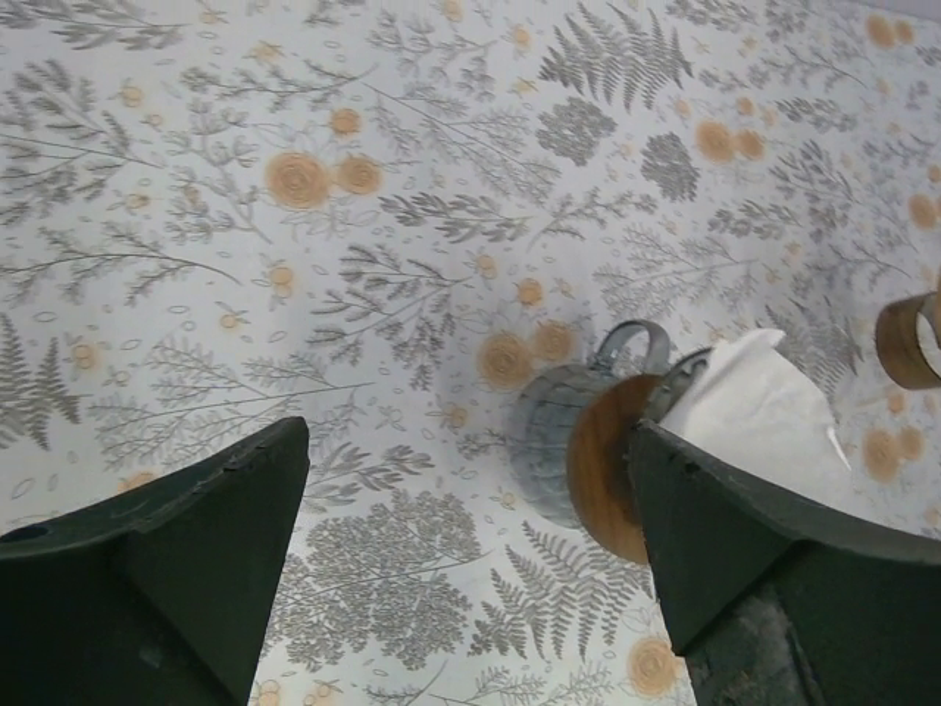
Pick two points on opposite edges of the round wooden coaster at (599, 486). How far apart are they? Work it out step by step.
True size ≈ 8.3 cm
Edge pixels: (604, 548), (616, 385)
Apparent size = √((616 − 604)² + (548 − 385)²) = 163 px
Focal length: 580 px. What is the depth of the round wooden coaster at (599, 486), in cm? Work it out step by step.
Depth = focal length × true size ÷ apparent size = 580 × 8.3 ÷ 163 = 29.5 cm
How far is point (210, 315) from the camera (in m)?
0.342
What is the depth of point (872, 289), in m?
0.538
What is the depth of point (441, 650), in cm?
35.4
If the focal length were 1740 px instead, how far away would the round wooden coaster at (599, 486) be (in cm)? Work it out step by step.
Depth = focal length × true size ÷ apparent size = 1740 × 8.3 ÷ 163 = 88.6 cm
